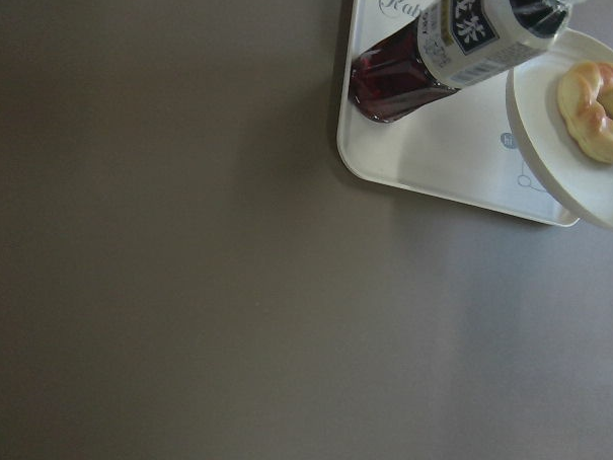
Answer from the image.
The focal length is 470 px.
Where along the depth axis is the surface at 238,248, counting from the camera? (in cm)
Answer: 39.9
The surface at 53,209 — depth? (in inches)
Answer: 13.6
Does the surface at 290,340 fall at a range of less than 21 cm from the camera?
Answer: no
